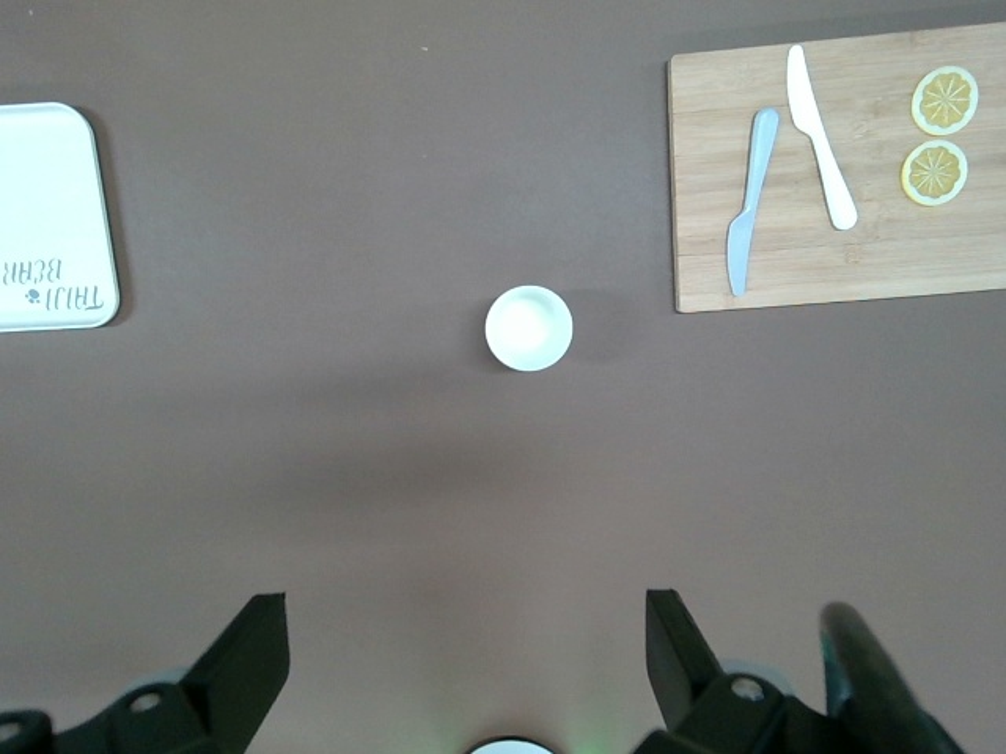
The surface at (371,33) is 0.0 centimeters above the table.
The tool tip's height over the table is 47.0 centimeters.
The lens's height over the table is 62.1 centimeters.
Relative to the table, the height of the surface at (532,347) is 3.8 centimeters.
